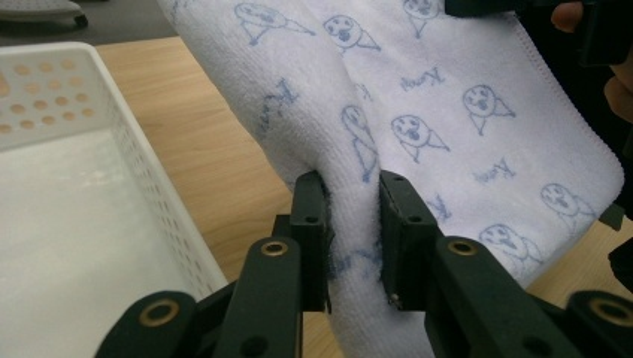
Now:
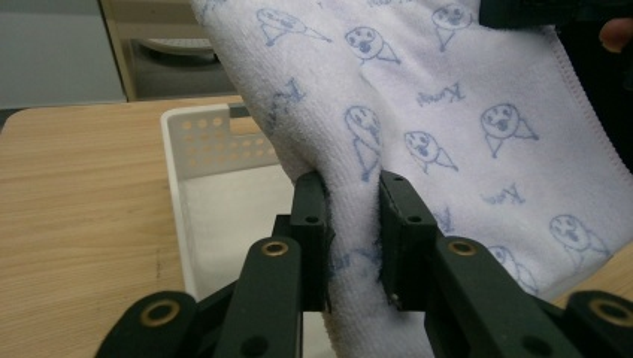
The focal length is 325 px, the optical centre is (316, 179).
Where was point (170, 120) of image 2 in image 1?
out of view
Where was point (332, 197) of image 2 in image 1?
moved
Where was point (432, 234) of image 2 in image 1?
on the gripper
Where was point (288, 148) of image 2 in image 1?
moved
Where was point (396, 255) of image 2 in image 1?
on the gripper
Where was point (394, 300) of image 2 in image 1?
on the gripper
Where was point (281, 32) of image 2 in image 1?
moved
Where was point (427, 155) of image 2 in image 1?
moved
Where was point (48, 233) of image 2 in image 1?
out of view
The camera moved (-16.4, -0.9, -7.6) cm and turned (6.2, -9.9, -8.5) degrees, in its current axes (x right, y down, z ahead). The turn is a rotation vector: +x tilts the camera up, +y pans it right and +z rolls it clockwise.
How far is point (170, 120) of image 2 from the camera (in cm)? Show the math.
Match in image 1: out of view, so can't triangulate
Depth ≈ 30.8 cm
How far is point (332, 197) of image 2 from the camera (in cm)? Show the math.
Match in image 1: it moved, so can't triangulate
Depth ≈ 9.3 cm
